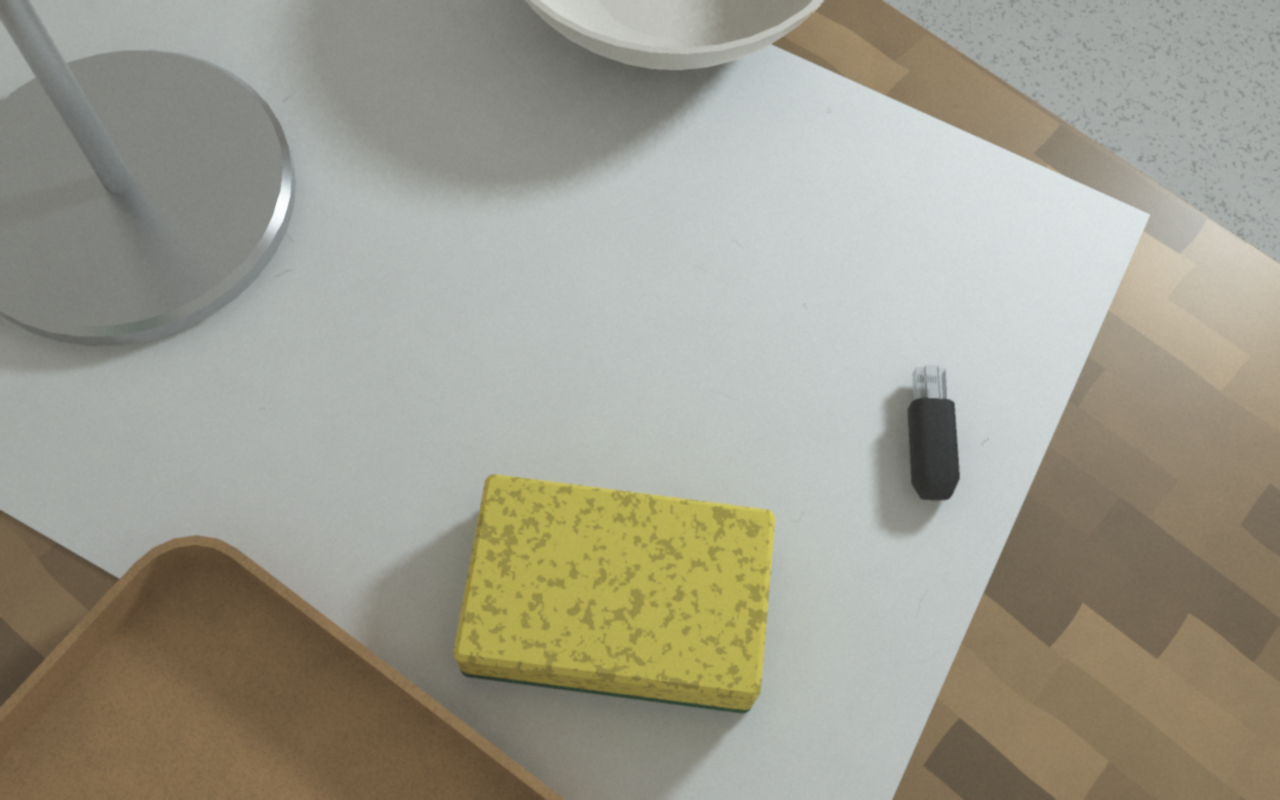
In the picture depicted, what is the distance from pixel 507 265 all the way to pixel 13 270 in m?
0.192

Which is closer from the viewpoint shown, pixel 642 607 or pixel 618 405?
pixel 642 607

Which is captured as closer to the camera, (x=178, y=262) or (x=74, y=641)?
(x=74, y=641)

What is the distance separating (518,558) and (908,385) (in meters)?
0.173

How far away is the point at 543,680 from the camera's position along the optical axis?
1.460 ft

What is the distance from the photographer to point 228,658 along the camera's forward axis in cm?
45.4

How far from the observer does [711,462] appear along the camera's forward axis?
0.494 m

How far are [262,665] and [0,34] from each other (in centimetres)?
31.4

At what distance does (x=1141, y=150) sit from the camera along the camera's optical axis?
1.453 meters

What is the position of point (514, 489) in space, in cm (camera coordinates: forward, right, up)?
(45.6, -4.5, -3.2)

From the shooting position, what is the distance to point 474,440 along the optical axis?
49.4cm

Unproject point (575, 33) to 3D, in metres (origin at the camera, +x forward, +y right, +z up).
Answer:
(0.517, -0.026, 0.147)

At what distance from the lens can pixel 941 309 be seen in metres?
0.525

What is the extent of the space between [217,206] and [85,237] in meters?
0.052

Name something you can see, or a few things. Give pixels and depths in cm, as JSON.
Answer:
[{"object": "plug", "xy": [932, 435], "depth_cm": 48.6}]

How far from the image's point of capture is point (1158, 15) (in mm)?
1533

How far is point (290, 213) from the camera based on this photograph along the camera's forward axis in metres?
0.527
